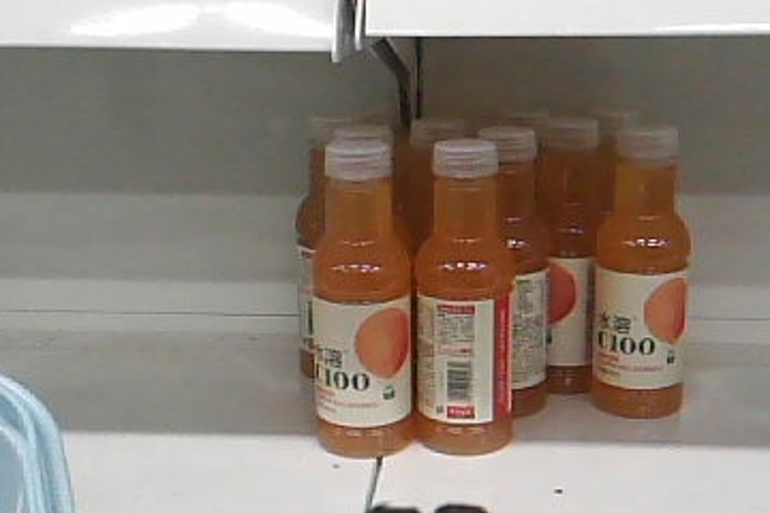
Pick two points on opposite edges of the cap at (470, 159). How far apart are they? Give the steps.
True size ≈ 3.8 cm
Endpoints: (433, 159), (497, 159)
Size in pixels = 497 - 433 = 64 px
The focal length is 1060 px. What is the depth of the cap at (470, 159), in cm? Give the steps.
Depth = focal length · true size / size in pixels = 1060 · 3.8 / 64 = 62.9 cm
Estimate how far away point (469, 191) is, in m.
0.64
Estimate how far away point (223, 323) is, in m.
0.90
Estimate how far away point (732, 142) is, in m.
0.83
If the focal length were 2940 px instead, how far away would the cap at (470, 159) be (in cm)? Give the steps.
Depth = focal length · true size / size in pixels = 2940 · 3.8 / 64 = 174.6 cm
